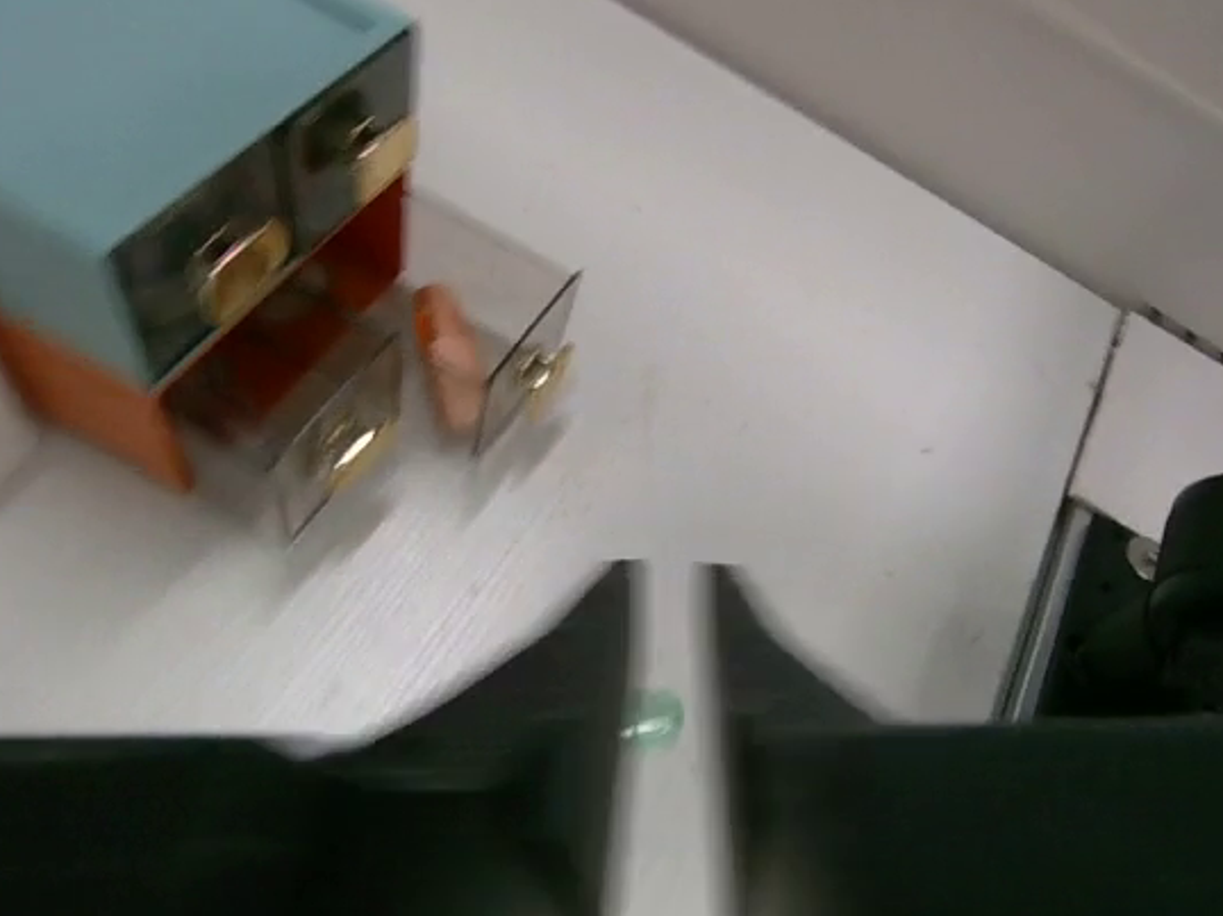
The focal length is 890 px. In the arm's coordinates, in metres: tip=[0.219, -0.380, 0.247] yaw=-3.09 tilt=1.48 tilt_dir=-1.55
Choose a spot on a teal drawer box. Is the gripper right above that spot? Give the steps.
Teal drawer box: at (189, 101)
Where the gripper would land: (505, 857)
Error right in the picture ~ -0.145 m
Error up in the picture ~ 0.202 m
Picture right, in the arm's axes = (cos(yaw), sin(yaw)) = (cos(-3.09), sin(-3.09)) = (-0.999, -0.052)
Picture up, in the arm's axes = (-sin(yaw), cos(yaw)) = (0.052, -0.999)
Move = error right * picture right + error up * picture up = -0.145 * (-0.999, -0.052) + 0.202 * (0.052, -0.999) = (0.155, -0.194) m
Goal = tip + move = (0.219, -0.380) + (0.155, -0.194) = (0.374, -0.574) m
Length of the move = sqrt(0.155**2 + (-0.194)**2) = 0.248 m
Lined up (within 0.02 m)? 0.248 >= 0.02, so no
